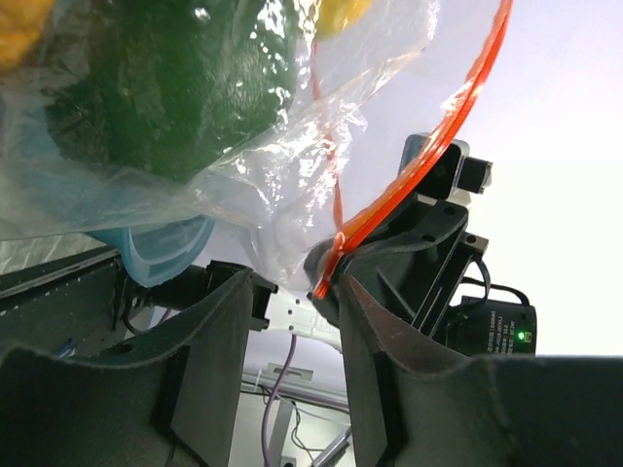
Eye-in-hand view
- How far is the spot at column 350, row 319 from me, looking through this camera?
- 11.3cm.
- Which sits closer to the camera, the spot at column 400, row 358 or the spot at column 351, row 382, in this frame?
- The spot at column 400, row 358.
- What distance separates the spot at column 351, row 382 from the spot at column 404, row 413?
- 5.7cm.
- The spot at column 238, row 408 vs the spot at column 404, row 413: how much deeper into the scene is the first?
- 77.5cm.
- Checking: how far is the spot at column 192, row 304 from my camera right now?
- 46.6cm.
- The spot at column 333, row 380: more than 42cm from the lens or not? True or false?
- True.
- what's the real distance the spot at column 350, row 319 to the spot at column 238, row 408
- 81.5cm.
